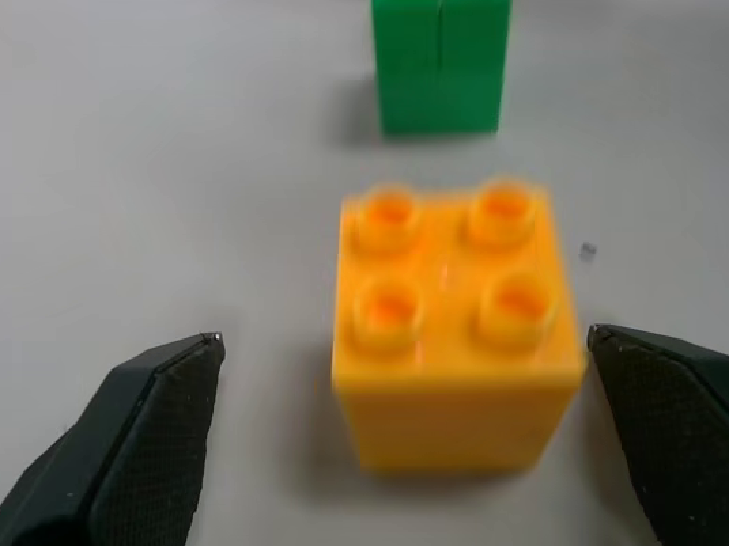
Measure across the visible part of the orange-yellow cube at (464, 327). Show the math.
Real size: about 3.2 cm
Endpoints: (336, 327), (575, 327)
Size in pixels = 575 - 336 = 239 px
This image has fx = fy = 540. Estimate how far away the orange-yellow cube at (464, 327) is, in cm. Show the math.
Distance = focal length * real size / size in pixels = 540 * 3.2 / 239 = 7.2 cm
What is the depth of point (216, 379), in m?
0.10
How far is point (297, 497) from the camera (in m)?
0.09
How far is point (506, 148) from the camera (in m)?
0.14
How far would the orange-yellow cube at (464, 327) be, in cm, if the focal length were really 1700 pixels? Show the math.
Distance = focal length * real size / size in pixels = 1700 * 3.2 / 239 = 22.8 cm
